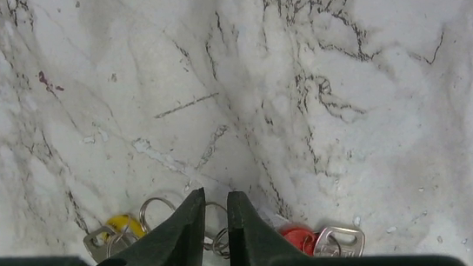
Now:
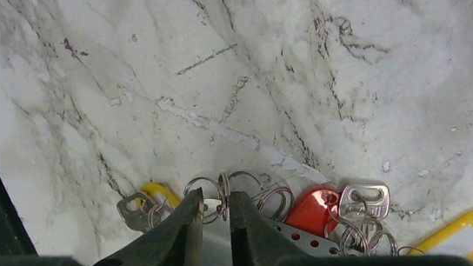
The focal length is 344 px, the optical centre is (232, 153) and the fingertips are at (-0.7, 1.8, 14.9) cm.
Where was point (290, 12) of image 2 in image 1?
[273, 67]
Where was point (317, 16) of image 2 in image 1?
[299, 74]
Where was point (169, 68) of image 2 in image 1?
[147, 110]
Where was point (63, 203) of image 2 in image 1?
[25, 240]
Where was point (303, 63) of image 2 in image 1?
[282, 116]
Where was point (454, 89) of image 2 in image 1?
[422, 153]
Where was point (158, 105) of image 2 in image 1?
[134, 146]
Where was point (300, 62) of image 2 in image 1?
[279, 115]
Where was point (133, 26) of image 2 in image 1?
[113, 66]
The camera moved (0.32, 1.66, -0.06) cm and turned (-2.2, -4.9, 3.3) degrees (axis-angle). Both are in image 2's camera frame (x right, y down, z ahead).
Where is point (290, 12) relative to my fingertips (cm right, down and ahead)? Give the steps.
Same point in image 1: (273, 67)
Lens distortion: small
Without the rotation = (273, 67) rotated by (2.2, 4.9, -3.3) degrees = (298, 48)
Shift in y = 48 - 12 = 36 px
Pixels from centre = 48 - 153 = -105 px
Depth = (focal length · move down - pixels from centre · move ahead) / shift = (344 · 1.66 - (-105) · (-0.06)) / 36 = (571.04 - 6.3) / 36 = 564.74 / 36 = 15.7 cm
Right of the camera = (x - centre x) · depth / focal length = (290 - 232) · 15.7 / 344 = 2.6 cm
Down from the camera = (y - centre y) · depth / focal length = (12 - 153) · 15.7 / 344 = -6.4 cm
From the fingertips = (right, down, depth) - fingertips = (2.6, -6.4, 15.7) - (-0.7, 1.8, 14.9) = (3.3, -8.2, 0.8) cm
Would closing now pinch that exact spot? no
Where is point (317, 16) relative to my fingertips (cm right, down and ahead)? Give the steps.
Same point in image 1: (299, 74)
Lens distortion: small
Without the rotation = (299, 74) rotated by (2.2, 4.9, -3.3) degrees = (326, 53)
Shift in y = 53 - 16 = 37 px
Pixels from centre = 53 - 153 = -100 px
Depth = (focal length · move down - pixels from centre · move ahead) / shift = (344 · 1.66 - (-100) · (-0.06)) / 37 = (571.04 - 6) / 37 = 565.04 / 37 = 15.3 cm
Right of the camera = (x - centre x) · depth / focal length = (317 - 232) · 15.3 / 344 = 3.8 cm
Down from the camera = (y - centre y) · depth / focal length = (16 - 153) · 15.3 / 344 = -6.1 cm
From the fingertips = (right, down, depth) - fingertips = (3.8, -6.1, 15.3) - (-0.7, 1.8, 14.9) = (4.5, -7.9, 0.4) cm
Would closing now pinch that exact spot? no
